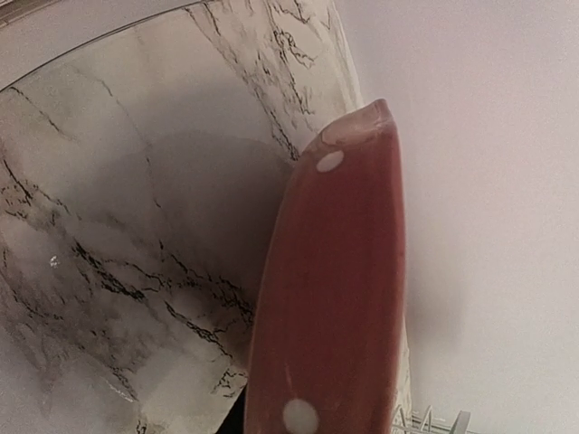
the point at <482, 357> depth value - 405 mm.
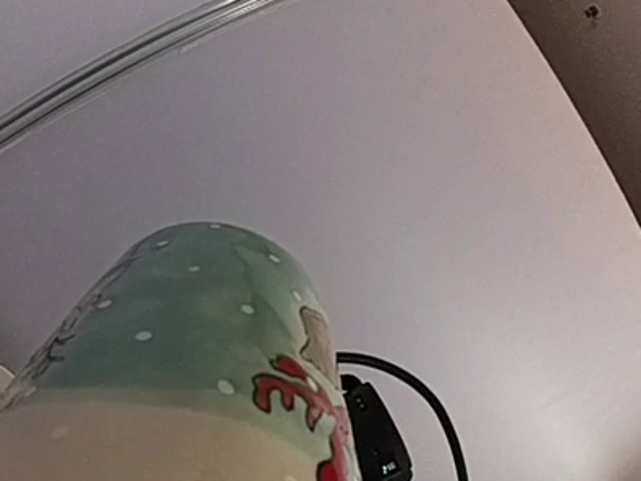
the point at <248, 423> depth value - 76 mm.
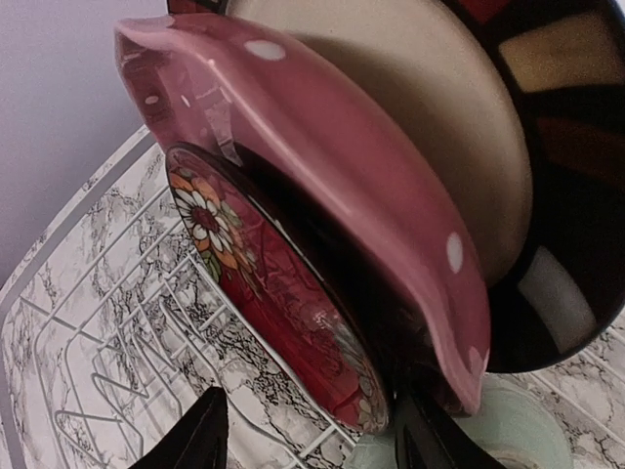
the point at <535, 361> depth value - 88 mm.
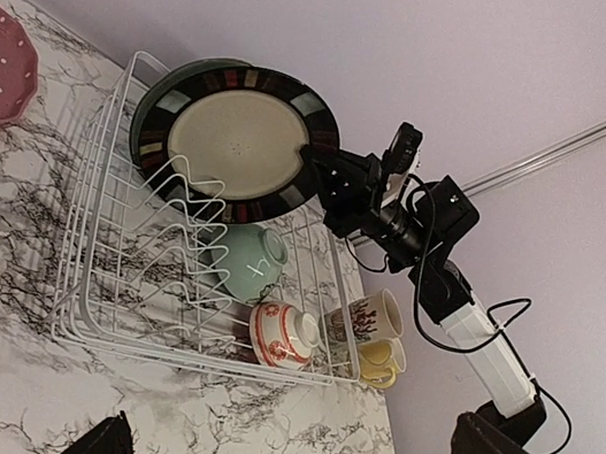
the point at <554, 267> depth value - 795 mm.
